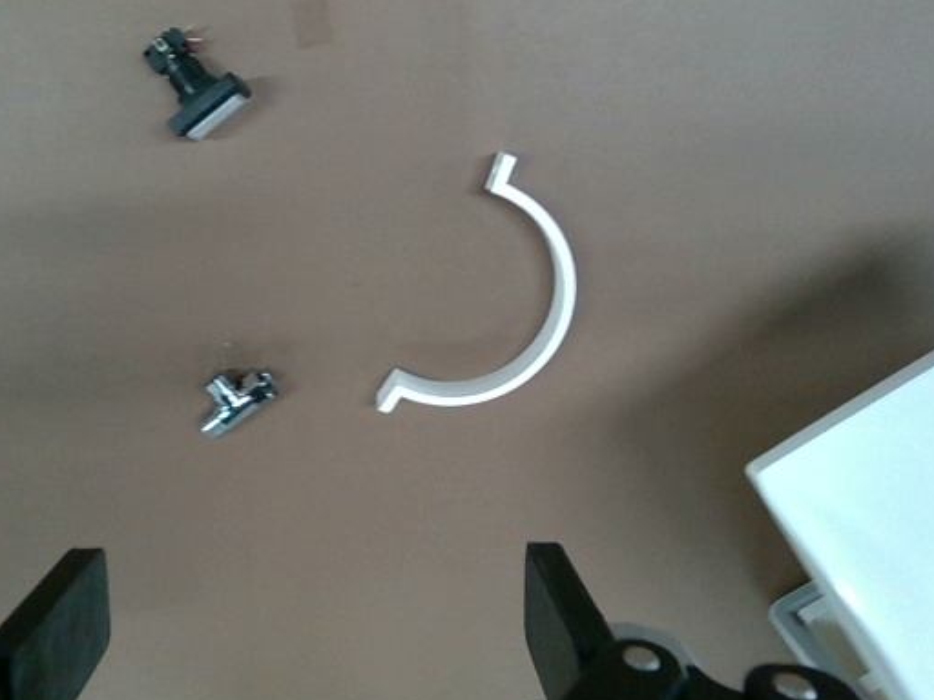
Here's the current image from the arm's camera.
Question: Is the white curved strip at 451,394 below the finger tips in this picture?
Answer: no

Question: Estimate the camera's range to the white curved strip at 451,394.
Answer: 50.1 centimetres

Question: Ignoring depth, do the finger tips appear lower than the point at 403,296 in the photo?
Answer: yes

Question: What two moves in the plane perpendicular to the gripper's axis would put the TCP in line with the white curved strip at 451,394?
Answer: 7.1 centimetres to the right, 3.8 centimetres down

